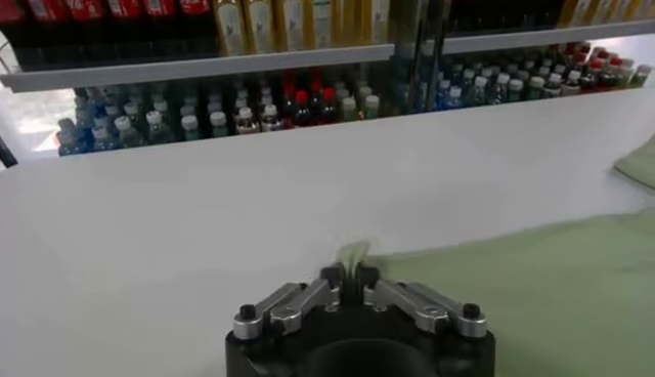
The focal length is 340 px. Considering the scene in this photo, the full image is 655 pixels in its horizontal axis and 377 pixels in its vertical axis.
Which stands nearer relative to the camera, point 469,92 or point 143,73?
point 143,73

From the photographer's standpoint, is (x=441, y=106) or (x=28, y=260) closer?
(x=28, y=260)

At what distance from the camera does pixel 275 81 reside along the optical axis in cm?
101.0

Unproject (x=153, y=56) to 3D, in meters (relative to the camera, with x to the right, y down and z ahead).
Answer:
(-0.397, -0.311, 0.761)

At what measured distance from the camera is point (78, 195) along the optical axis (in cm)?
28.8

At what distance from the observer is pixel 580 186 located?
0.977 ft

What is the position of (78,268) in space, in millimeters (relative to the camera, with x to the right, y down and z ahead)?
(-170, 51, 228)

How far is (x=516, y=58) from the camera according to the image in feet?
3.920

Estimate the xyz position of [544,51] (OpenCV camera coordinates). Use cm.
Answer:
(78.8, -51.5, 121.4)

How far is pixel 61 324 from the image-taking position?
0.197 m

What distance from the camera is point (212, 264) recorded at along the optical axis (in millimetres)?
231

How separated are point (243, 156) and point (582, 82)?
121.7cm

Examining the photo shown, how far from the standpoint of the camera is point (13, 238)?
0.250 metres

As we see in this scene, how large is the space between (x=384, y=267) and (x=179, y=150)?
0.239 meters

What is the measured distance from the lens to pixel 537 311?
202mm

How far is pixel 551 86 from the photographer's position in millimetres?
1054

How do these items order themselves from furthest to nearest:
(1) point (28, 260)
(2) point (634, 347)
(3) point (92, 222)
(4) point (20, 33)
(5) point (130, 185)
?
(4) point (20, 33), (5) point (130, 185), (3) point (92, 222), (1) point (28, 260), (2) point (634, 347)

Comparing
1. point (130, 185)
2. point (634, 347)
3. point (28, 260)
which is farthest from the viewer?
point (130, 185)

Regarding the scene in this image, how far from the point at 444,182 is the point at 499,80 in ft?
2.952

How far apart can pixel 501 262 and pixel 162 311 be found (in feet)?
0.736

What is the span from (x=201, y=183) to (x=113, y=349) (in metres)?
0.149

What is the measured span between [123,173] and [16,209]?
8.1cm

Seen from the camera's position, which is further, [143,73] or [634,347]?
[143,73]
